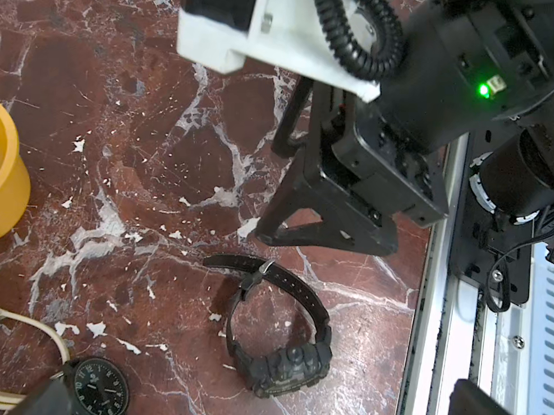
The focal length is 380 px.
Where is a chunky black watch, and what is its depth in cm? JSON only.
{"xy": [292, 369], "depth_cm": 22.9}
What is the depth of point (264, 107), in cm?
37.4
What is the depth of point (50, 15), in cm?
37.2
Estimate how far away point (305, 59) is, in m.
0.141
